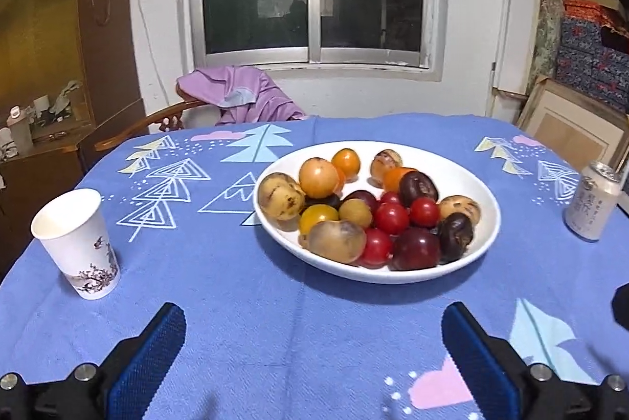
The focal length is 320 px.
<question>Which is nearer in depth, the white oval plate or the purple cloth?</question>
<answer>The white oval plate.</answer>
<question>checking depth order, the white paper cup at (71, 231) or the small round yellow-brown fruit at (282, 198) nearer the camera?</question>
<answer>The white paper cup.</answer>
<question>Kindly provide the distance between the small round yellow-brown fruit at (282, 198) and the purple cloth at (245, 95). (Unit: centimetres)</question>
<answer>~85.3 centimeters.</answer>
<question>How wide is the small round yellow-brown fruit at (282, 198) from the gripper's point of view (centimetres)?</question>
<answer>~4.2 centimeters.</answer>
